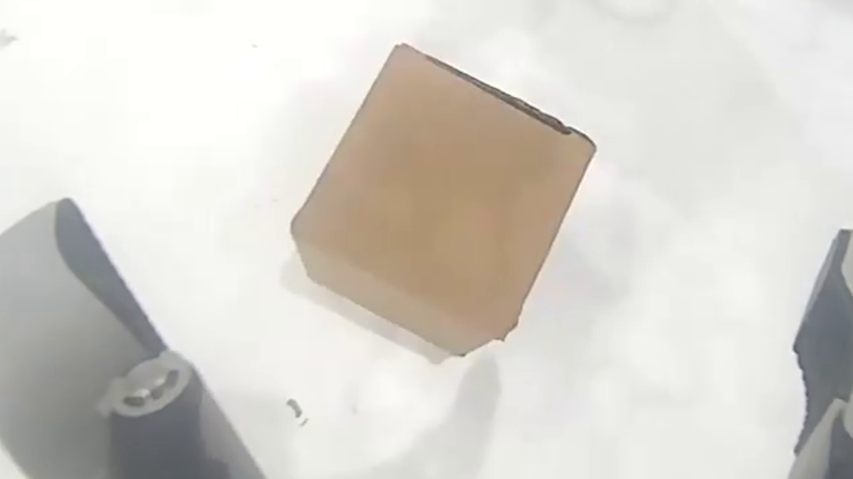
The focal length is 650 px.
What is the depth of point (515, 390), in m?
0.289
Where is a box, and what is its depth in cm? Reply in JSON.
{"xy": [435, 211], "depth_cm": 22.1}
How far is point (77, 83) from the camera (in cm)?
27.9
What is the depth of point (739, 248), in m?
0.340
